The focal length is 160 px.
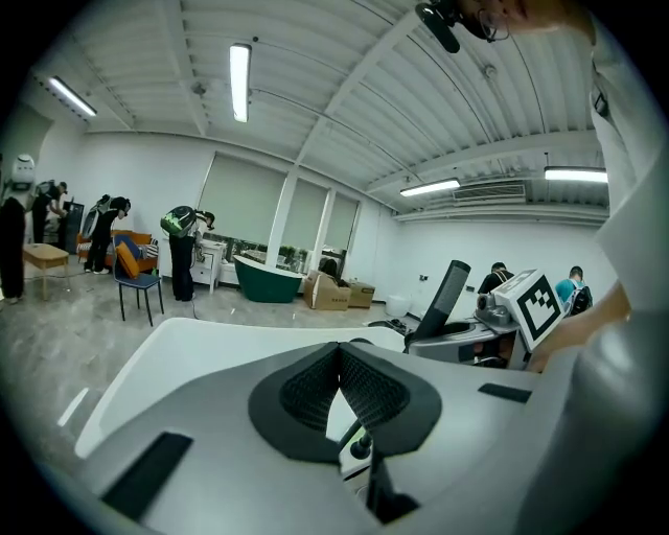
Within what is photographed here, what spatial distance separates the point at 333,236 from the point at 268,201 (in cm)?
158.1

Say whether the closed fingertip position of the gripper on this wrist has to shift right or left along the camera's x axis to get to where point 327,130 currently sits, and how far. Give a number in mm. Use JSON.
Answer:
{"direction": "left", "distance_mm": 126}

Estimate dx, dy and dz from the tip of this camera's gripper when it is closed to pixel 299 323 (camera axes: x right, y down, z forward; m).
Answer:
(-0.514, 0.744, 1.970)

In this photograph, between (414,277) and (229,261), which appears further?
(414,277)

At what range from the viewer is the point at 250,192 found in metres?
2.633

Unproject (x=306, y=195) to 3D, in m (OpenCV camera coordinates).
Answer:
(-0.611, -1.479, 3.109)

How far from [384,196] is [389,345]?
3405 mm

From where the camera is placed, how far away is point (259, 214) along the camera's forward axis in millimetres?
2797

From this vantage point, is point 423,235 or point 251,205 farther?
point 423,235

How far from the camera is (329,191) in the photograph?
324.7 cm

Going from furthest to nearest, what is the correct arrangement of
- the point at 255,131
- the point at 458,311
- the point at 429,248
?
the point at 429,248 → the point at 458,311 → the point at 255,131

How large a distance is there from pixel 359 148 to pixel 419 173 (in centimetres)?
104.4

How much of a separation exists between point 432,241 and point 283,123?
3697 millimetres

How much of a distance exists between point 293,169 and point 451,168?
2853 mm

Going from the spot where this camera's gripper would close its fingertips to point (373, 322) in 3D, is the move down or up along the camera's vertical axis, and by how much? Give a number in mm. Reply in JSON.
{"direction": "down", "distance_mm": 873}

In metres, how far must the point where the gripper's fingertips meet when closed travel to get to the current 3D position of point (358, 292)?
3.159

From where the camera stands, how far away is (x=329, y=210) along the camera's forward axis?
3.299 m

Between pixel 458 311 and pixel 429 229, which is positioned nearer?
pixel 458 311

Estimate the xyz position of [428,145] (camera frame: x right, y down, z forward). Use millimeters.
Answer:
(1258, -1650, 1653)

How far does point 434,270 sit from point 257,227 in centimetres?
381.3

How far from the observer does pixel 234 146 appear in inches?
87.75

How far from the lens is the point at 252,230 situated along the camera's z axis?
2.798 metres

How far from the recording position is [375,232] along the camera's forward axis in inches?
151.18

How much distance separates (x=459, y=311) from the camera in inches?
99.68

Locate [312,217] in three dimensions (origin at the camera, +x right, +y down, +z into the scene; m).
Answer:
(-0.509, -1.033, 3.246)

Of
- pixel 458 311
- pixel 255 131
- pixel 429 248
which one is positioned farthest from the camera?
pixel 429 248

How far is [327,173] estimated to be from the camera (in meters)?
2.873
